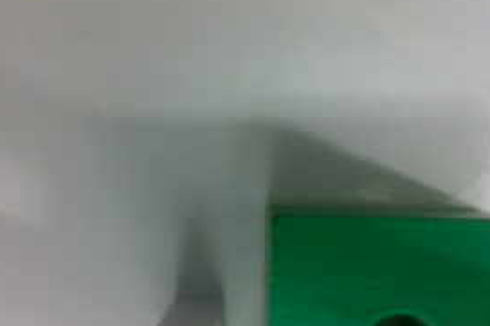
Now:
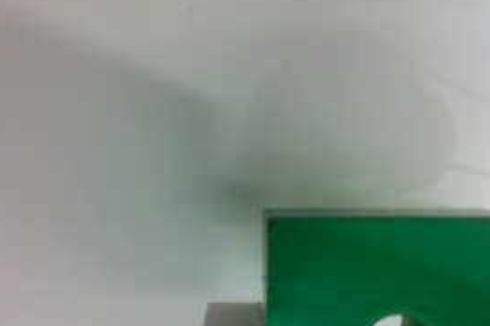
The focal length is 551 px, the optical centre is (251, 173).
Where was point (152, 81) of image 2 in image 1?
[124, 65]
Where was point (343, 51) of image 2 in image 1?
[363, 27]
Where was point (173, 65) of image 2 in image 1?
[151, 45]
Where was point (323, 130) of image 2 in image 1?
[338, 126]
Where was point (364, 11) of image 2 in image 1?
out of view
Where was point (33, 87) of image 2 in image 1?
out of view
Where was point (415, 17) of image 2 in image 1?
out of view
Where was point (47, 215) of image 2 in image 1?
out of view
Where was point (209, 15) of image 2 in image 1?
out of view
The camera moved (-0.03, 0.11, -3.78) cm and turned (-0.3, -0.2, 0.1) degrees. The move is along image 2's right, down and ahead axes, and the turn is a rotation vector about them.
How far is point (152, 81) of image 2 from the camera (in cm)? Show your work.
Match in image 1: (124, 65)
Lens distortion: small
Without the rotation = (124, 65) rotated by (0.3, 0.2, -0.1) degrees = (126, 62)
Shift in x = 126 − 152 = -26 px
Pixels from centre = 126 − 251 = -125 px
Depth = (focal length × move right − pixels from centre × move ahead) / shift = (551 × (-0.03) − (-125) × (-3.78)) / (-26) = (-16.53 − 472.5) / (-26) = -489.03 / (-26) = 18.8 cm
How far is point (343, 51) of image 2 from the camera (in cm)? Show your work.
Match in image 1: (363, 27)
Lens distortion: small
Without the rotation = (363, 27) rotated by (0.3, 0.2, -0.1) degrees = (365, 24)
Shift in y = 24 − 51 = -27 px
Pixels from centre = 24 − 173 = -149 px
Depth = (focal length × move down − pixels from centre × move ahead) / shift = (551 × 0.11 − (-149) × (-3.78)) / (-27) = (60.61 − 563.22) / (-27) = -502.61 / (-27) = 18.6 cm
